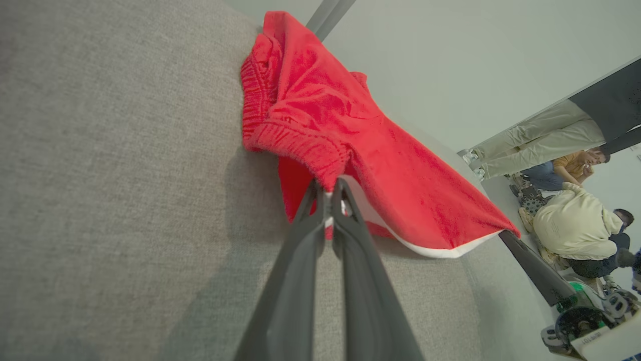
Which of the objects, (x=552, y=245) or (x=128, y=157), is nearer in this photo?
(x=128, y=157)

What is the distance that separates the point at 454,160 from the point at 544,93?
2.270 ft

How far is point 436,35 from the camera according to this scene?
2.055ft

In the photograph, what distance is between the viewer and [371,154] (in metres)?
0.23

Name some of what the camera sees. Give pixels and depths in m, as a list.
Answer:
- standing person [541,133]: 1.431 m
- crouched person [576,227]: 1.564 m
- seated person [571,167]: 2.085 m

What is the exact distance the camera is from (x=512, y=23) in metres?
0.62

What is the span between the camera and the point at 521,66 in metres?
0.75

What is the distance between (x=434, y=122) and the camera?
937 mm

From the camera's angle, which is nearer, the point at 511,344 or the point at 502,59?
the point at 511,344

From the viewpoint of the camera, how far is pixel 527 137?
4.941 ft

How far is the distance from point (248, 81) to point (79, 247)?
14.6 centimetres

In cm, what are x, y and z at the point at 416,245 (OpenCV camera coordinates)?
(8.5, 6.3, 21.2)

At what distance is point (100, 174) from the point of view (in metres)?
0.10

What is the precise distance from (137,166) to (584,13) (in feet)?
3.46

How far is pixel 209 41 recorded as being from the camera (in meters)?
0.19

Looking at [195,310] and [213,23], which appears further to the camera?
[213,23]

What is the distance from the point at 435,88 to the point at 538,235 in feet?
5.82

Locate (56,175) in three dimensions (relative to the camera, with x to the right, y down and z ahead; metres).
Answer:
(-0.107, 0.001, 0.095)
